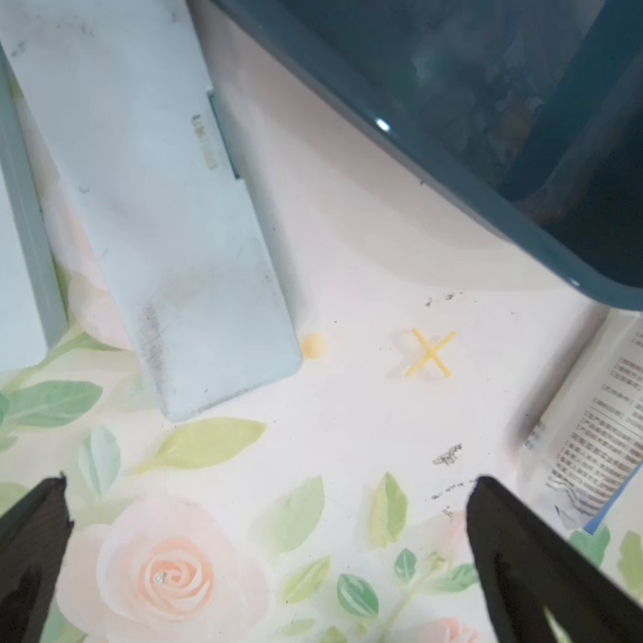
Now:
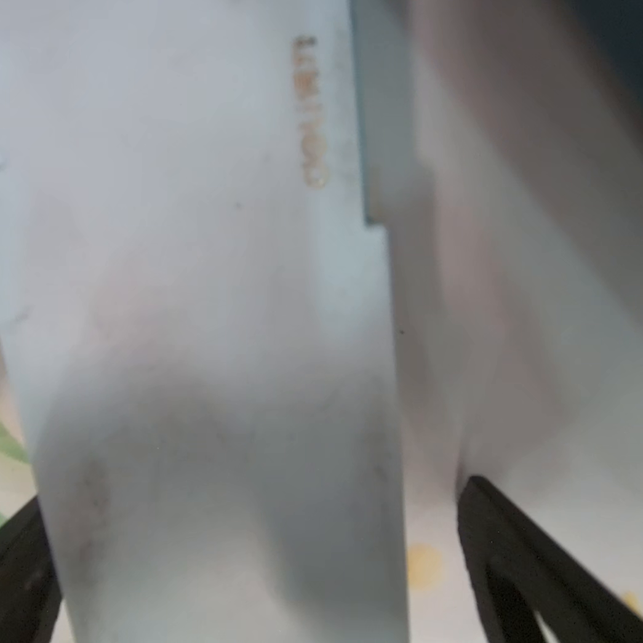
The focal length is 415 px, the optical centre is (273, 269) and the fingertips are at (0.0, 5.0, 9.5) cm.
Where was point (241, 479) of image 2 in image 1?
[213, 298]
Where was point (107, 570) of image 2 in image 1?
[164, 358]
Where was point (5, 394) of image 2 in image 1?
[85, 314]
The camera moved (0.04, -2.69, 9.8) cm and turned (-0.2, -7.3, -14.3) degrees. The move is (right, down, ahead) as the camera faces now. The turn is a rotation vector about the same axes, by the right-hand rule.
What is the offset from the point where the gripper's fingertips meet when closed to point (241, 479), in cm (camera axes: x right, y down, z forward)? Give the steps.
Same point in image 1: (213, 298)
Lens distortion: small
With the camera's turn undone = (213, 298) rotated by (0.2, 7.3, 14.3) degrees = (261, 287)
Disparity in y = 287 - 479 = -192 px
Pixels from centre = 287 - 269 = 18 px
Depth = (focal length × move down - pixels from centre × move ahead) / disparity = (415 × (-2.69) - 18 × 9.8) / (-192) = (-1116.35 - 176.4) / (-192) = -1292.75 / (-192) = 6.7 cm
Right of the camera ≈ -0.5 cm
Down from the camera ≈ 3.2 cm
From the fingertips = (right, down, depth) - fingertips = (-0.5, 3.2, 6.7) - (0.0, 5.0, 9.5) = (-0.5, -1.8, -2.8) cm
Between the fingers? no
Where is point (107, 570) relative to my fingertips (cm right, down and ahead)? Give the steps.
Same point in image 1: (164, 358)
Lens distortion: small
With the camera's turn undone = (164, 358) rotated by (0.2, 7.3, 14.3) degrees = (201, 332)
Disparity in y = 332 - 570 = -238 px
Pixels from centre = 332 - 269 = 63 px
Depth = (focal length × move down - pixels from centre × move ahead) / disparity = (415 × (-2.69) - 63 × 9.8) / (-238) = (-1116.35 - 617.4) / (-238) = -1733.75 / (-238) = 7.3 cm
Right of the camera ≈ -2.9 cm
Down from the camera ≈ 5.0 cm
From the fingertips = (right, down, depth) - fingertips = (-2.9, 5.0, 7.3) - (0.0, 5.0, 9.5) = (-2.9, 0.0, -2.2) cm
Between the fingers? maybe
